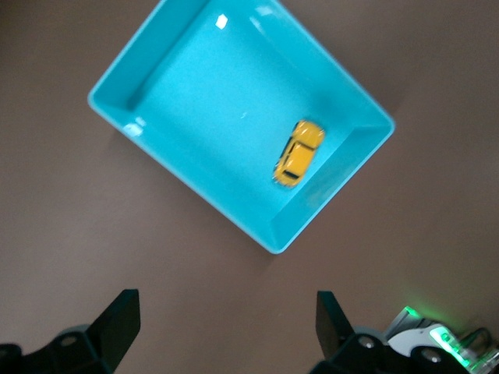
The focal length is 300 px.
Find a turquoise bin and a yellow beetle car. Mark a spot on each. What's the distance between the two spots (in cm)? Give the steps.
Turquoise bin: at (208, 89), depth ≈ 46.7 cm
Yellow beetle car: at (307, 136), depth ≈ 46.6 cm
Gap in the image plane ≈ 17.0 cm
Depth gap = 46.7 − 46.6 = 0.1 cm
Total distance = √(gap in the image plane² + depth gap²) = √(17.0² + 0.1²) = 17.0 cm
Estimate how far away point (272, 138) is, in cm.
48.9
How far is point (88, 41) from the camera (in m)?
0.442
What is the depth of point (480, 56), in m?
0.486
